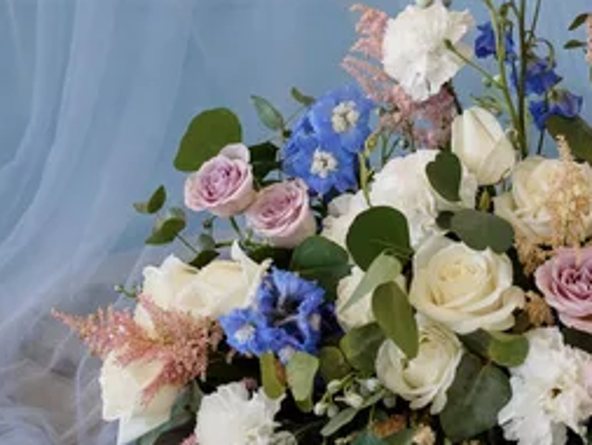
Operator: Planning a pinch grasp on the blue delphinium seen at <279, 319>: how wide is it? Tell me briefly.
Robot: The blue delphinium seen at <279, 319> is roughly 0.07 metres across.
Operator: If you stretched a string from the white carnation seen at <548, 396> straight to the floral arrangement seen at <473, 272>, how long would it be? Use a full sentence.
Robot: The actual distance between the white carnation seen at <548, 396> and the floral arrangement seen at <473, 272> is close to 0.09 metres.
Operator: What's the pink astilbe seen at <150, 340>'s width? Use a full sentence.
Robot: The breadth of the pink astilbe seen at <150, 340> is about 0.06 metres.
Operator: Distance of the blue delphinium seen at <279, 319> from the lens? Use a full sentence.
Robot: The camera sees the blue delphinium seen at <279, 319> at a depth of 1.52 metres.
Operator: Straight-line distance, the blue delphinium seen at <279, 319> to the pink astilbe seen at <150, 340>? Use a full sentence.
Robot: The 3D distance between the blue delphinium seen at <279, 319> and the pink astilbe seen at <150, 340> comes to 0.09 metres.
